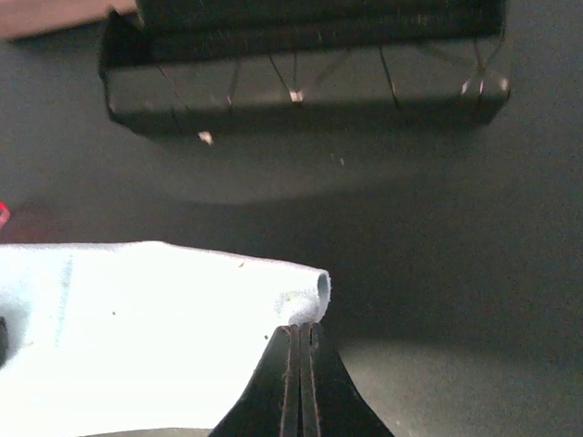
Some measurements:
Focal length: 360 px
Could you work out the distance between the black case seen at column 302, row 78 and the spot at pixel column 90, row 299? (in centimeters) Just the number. 10.9
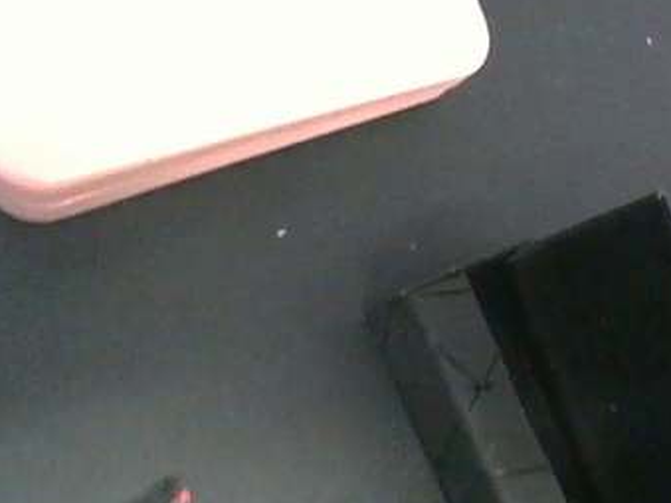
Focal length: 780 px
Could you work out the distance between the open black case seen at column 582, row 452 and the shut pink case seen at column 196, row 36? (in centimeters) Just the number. 16.6
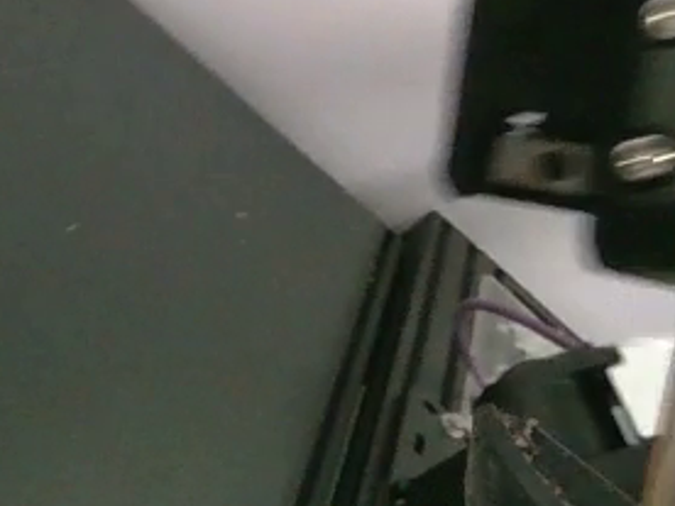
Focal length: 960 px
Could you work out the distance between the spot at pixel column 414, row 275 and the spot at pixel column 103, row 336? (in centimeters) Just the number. 29.4
